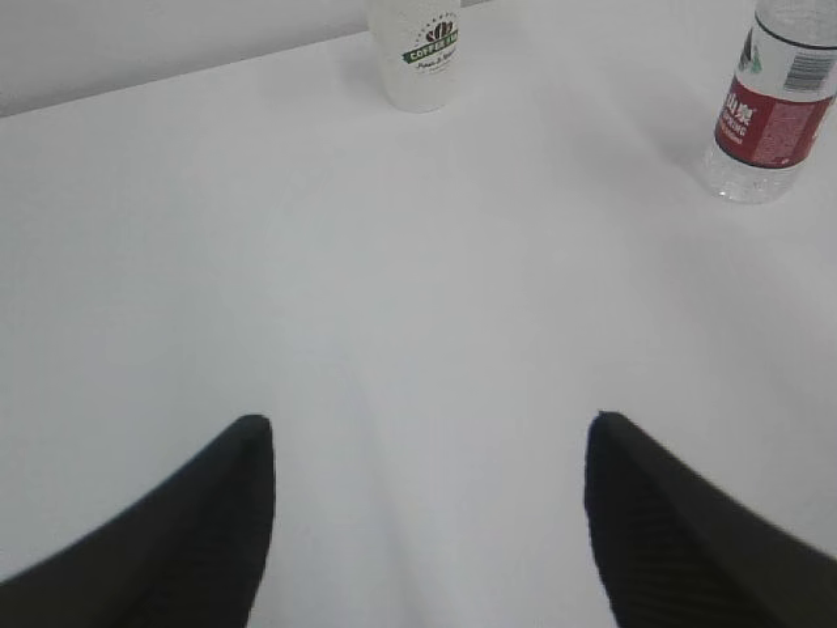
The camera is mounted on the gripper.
The lateral move that lines the hand up with the bottle seen at (777, 104) is 21.7 cm right.
Along the camera's viewing axis, the bottle seen at (777, 104) is 40.0 cm out.
